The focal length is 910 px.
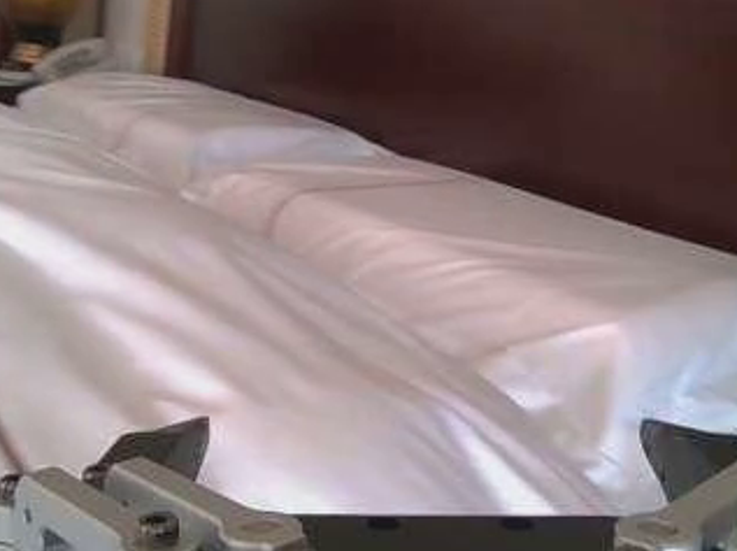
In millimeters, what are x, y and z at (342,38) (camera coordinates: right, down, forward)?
(-47, -440, 1669)

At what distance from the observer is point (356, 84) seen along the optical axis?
1.64m

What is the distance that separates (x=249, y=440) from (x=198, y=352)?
0.07 meters

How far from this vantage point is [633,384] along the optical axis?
0.69 metres

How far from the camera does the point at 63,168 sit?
0.76 m

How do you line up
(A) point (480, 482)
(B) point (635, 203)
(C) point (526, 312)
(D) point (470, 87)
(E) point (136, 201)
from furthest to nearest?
(D) point (470, 87) > (B) point (635, 203) > (C) point (526, 312) > (E) point (136, 201) > (A) point (480, 482)

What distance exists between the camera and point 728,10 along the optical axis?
1052 millimetres

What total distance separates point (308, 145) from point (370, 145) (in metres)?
0.12

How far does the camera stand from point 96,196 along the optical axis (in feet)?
2.18

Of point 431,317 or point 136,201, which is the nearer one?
point 136,201

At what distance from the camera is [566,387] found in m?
0.71

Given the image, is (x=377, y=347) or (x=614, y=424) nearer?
(x=377, y=347)

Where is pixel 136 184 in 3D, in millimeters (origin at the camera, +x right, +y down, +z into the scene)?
(-189, -74, 742)

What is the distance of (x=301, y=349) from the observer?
49.5cm

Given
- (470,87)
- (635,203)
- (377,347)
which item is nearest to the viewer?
(377,347)

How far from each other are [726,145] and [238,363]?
2.649ft

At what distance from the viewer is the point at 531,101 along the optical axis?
1317mm

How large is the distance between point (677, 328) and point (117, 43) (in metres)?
2.20

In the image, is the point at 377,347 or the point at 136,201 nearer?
the point at 377,347

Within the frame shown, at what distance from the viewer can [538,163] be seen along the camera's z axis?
1.32 meters

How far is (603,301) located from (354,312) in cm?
24.9

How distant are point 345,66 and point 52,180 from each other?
102.5 cm

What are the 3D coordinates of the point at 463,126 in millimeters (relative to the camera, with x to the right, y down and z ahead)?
(151, -236, 1432)
